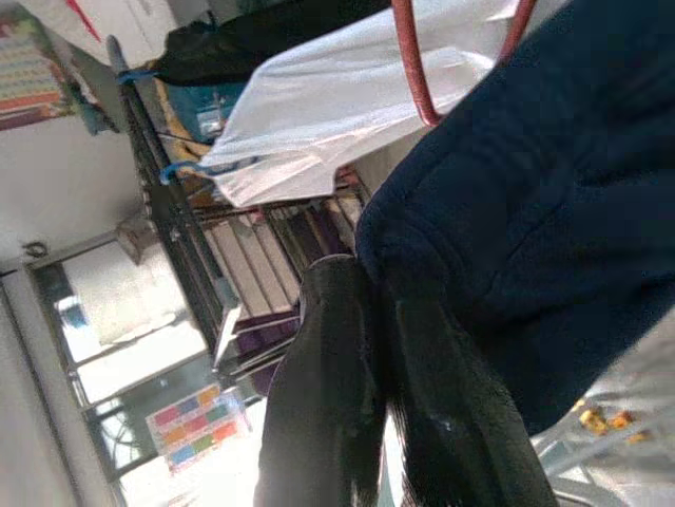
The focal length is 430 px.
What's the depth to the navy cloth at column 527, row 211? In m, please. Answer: 0.101
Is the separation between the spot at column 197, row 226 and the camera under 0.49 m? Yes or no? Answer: no
